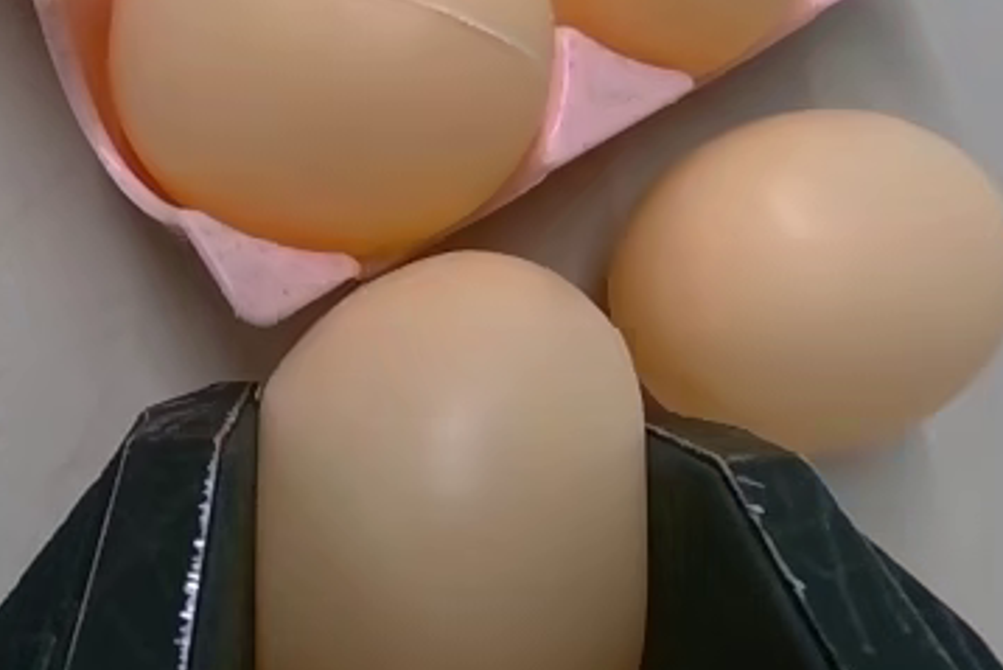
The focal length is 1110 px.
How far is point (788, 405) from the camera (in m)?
0.108
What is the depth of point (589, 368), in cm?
9.2
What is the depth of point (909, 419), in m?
0.113
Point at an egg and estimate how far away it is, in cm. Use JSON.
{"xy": [452, 497], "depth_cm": 8.1}
